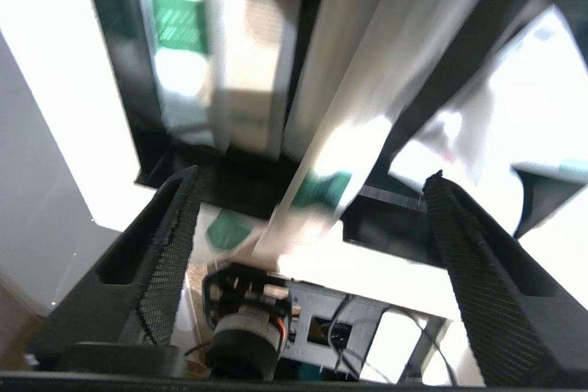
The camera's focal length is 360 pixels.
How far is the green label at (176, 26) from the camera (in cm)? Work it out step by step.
True size ≈ 2.4 cm
Endpoints: (155, 26), (206, 26)
Size in pixels = 206 - 155 = 51 px
Distance from the camera = focal length · true size / size in pixels = 360 · 2.4 / 51 = 16.9 cm
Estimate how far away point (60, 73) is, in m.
0.224
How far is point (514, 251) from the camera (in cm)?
8.5
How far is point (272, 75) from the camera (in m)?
0.173
